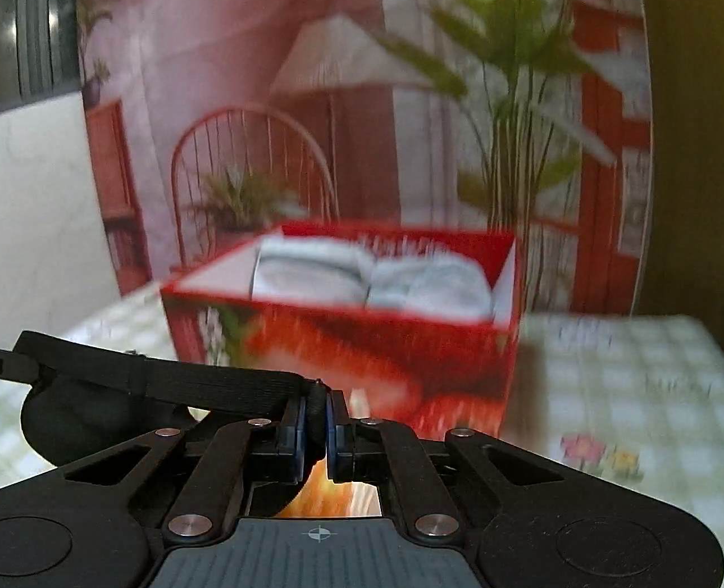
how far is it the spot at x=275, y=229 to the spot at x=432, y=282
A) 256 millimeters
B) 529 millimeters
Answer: A
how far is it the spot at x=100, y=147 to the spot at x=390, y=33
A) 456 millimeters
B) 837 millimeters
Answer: B
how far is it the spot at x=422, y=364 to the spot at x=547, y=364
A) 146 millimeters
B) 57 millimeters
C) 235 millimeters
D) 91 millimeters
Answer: C
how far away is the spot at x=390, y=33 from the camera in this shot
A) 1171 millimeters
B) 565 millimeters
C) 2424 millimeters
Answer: B
